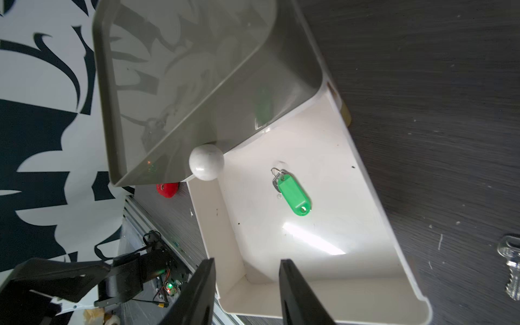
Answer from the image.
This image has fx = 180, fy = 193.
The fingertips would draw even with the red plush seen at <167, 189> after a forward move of 31.6 cm.
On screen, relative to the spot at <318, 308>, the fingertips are higher.
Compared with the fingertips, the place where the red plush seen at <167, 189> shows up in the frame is higher.
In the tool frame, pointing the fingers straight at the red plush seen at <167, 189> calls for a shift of 21.4 cm left and 17.1 cm down.
